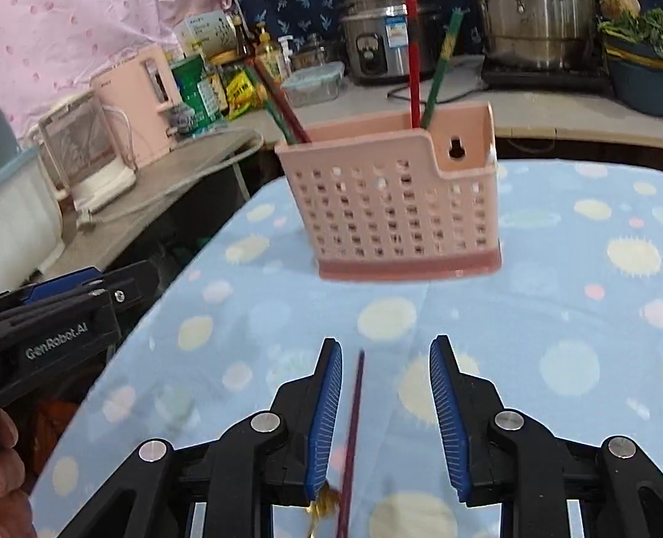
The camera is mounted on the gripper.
Which is closer to the camera if you compare the spot at pixel <428, 250> and the spot at pixel <563, 401>?
spot at pixel <563, 401>
Which is closer to the camera if you compare the spot at pixel <142, 362> and the spot at pixel <197, 295>?
spot at pixel <142, 362>
Which is closer to the camera if you compare the spot at pixel <580, 94> and the spot at pixel <238, 369>?
spot at pixel <238, 369>
